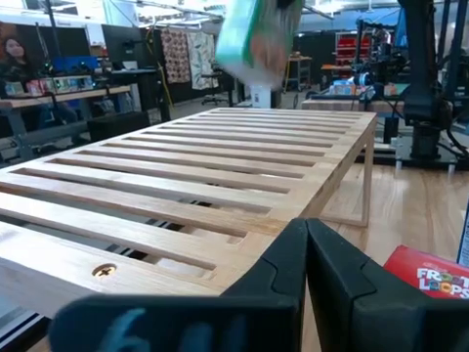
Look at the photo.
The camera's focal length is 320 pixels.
**Where do I need to move, side to side and up and down, to be pointing at the red box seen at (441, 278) (m)? Roughly is fine.**
Go 0.08 metres to the right and 0.06 metres down.

**How far away along the pointing direction is the red box from the gripper fingertips (m)? Roughly is fine.**
Around 0.05 metres forward.

